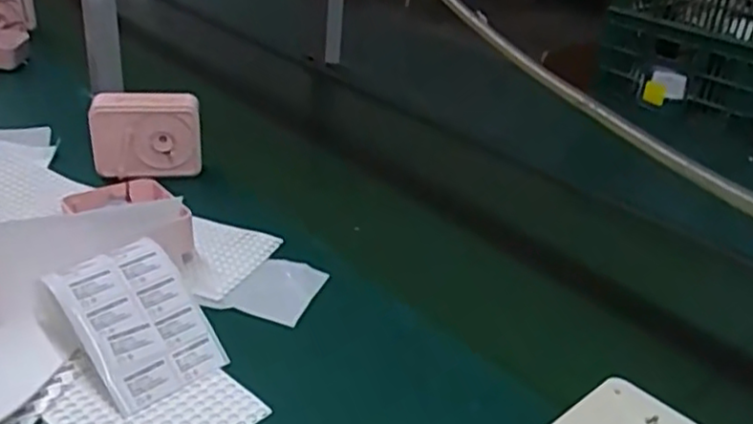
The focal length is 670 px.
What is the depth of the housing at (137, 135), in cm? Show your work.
Edge pixels: (89, 133), (200, 133)
Real span ≈ 13.9 cm
Apparent span = 200 - 89 = 111 px
Distance = focal length * real span / apparent span = 670 * 13.9 / 111 = 83.9 cm
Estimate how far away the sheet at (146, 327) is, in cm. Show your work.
Edge pixels: (99, 255), (178, 390)
Real span ≈ 12.8 cm
Apparent span = sqrt((178 - 99)^2 + (390 - 255)^2) = 156 px
Distance = focal length * real span / apparent span = 670 * 12.8 / 156 = 55.0 cm
